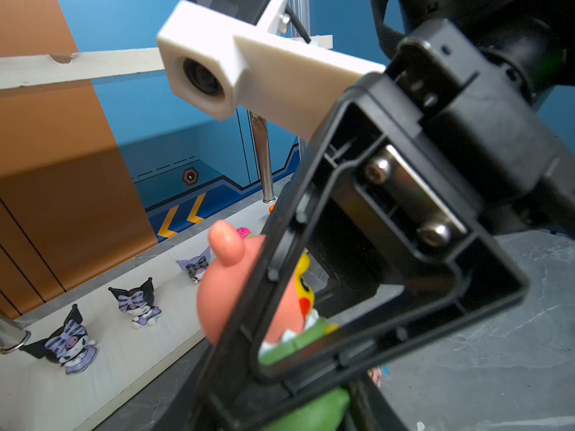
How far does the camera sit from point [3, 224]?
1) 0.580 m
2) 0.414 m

2

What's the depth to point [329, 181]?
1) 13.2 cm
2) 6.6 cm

2

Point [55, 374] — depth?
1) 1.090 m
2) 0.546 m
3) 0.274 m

3

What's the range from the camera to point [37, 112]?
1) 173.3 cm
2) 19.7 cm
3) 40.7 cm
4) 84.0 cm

3

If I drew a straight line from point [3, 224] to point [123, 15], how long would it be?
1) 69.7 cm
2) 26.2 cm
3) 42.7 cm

3

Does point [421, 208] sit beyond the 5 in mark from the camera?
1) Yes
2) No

2

